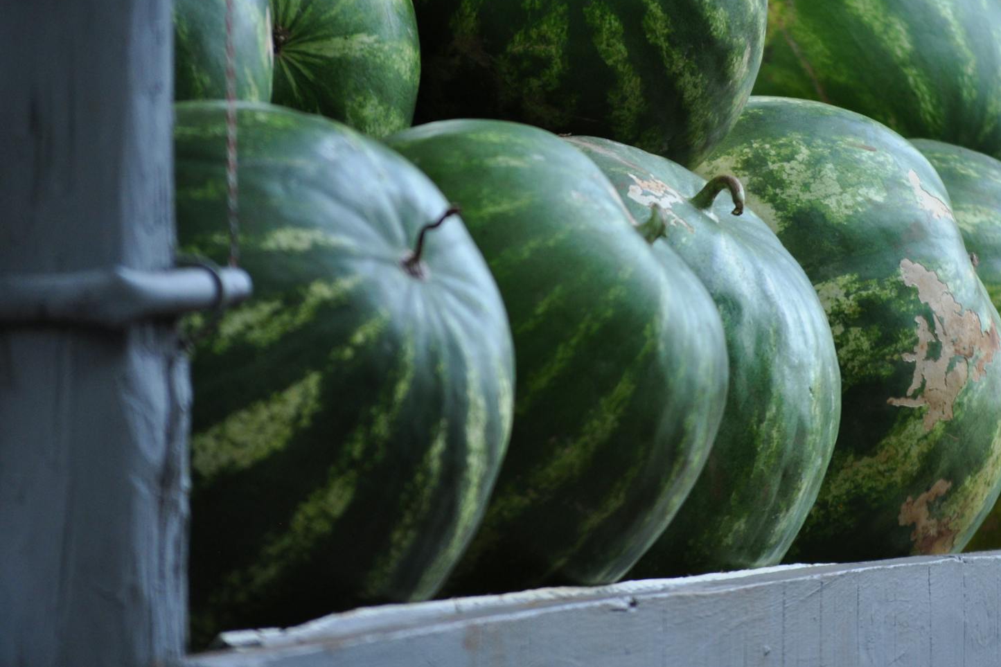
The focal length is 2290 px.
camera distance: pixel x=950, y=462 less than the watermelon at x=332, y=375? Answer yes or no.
No.
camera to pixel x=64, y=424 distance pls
About 1161 millimeters.
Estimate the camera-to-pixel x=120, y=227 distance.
About 1165 millimeters.
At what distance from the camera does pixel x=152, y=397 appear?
About 1172 millimeters.
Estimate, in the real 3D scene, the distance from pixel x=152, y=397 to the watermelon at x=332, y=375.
About 111 millimeters.
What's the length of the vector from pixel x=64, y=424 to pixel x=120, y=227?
About 103 millimeters.
